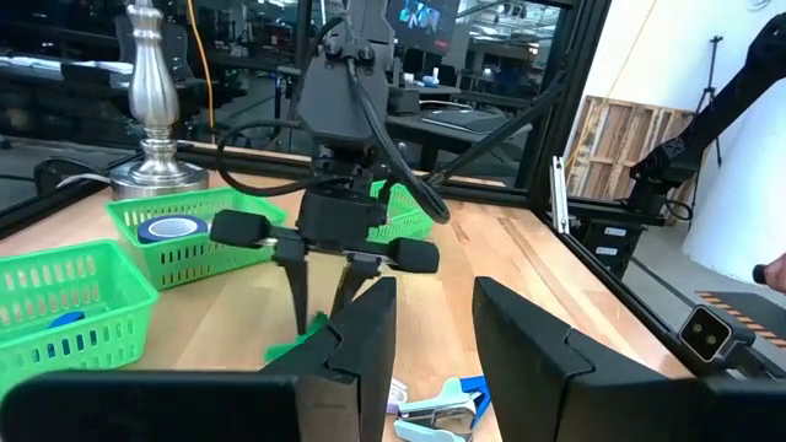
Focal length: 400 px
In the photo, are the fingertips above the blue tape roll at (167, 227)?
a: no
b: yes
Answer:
a: no
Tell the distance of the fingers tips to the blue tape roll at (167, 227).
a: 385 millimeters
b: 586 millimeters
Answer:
a: 385 millimeters
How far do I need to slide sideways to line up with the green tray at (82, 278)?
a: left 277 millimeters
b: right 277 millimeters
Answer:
a: left 277 millimeters
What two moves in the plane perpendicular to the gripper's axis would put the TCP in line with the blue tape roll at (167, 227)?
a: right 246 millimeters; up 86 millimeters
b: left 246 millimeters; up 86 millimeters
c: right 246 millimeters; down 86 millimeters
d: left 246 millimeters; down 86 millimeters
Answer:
d: left 246 millimeters; down 86 millimeters
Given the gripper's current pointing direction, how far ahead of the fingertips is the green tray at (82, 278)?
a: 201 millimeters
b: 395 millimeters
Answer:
a: 201 millimeters
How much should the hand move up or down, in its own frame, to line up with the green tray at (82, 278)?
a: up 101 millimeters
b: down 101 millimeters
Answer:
b: down 101 millimeters
